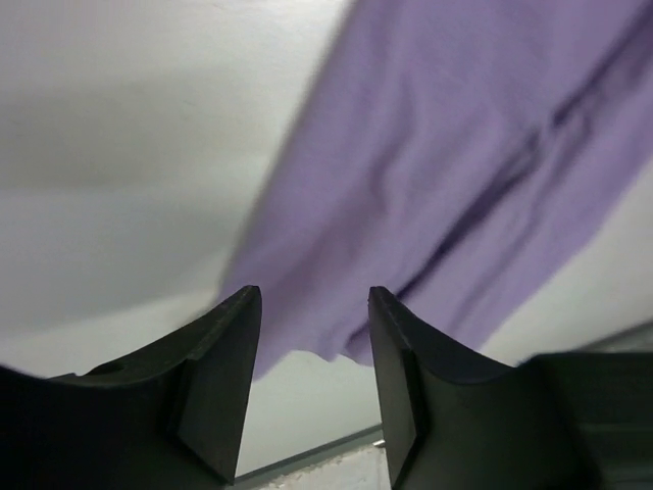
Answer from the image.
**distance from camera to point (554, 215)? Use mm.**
Depth: 261 millimeters.

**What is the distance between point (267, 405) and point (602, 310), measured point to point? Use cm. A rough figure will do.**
roughly 31 centimeters

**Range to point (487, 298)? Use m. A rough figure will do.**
Point (487, 298) sits about 0.30 meters away.

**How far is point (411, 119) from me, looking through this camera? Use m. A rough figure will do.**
Maybe 0.19 meters.

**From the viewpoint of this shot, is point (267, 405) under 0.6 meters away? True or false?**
True.

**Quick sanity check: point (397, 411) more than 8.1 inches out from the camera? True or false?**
False.

